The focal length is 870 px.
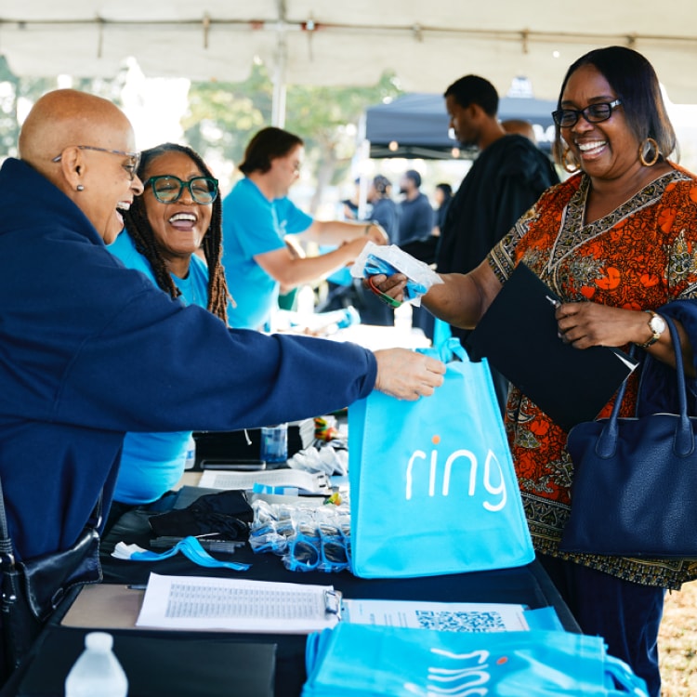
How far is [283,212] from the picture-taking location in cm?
488

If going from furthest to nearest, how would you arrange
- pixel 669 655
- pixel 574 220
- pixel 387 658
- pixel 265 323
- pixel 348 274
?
pixel 348 274
pixel 265 323
pixel 669 655
pixel 574 220
pixel 387 658

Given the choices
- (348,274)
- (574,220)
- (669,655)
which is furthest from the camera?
(348,274)

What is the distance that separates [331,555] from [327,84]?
393 centimetres

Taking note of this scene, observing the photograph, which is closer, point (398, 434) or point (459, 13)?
point (398, 434)

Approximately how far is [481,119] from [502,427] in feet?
9.99

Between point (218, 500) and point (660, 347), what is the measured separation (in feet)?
3.40

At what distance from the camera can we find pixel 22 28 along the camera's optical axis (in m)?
5.09

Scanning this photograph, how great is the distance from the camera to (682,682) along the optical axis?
3.29 metres

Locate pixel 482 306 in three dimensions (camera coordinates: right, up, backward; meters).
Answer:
(0.38, 0.12, -2.47)

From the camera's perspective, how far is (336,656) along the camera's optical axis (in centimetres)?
125

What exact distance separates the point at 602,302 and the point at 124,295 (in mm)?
1120

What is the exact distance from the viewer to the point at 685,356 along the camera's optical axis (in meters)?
1.90

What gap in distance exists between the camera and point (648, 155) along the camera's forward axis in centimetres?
205

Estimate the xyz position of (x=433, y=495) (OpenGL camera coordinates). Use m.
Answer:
(0.16, -0.28, -1.69)

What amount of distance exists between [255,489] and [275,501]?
16 cm

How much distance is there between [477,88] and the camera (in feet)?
14.3

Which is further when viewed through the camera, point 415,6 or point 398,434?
point 415,6

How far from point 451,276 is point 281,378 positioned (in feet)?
3.33

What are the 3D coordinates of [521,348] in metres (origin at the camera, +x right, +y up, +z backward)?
(0.41, 0.00, -2.07)

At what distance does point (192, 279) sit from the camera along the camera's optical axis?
8.77 ft

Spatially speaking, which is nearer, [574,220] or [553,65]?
[574,220]

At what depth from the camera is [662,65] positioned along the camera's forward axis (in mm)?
4781
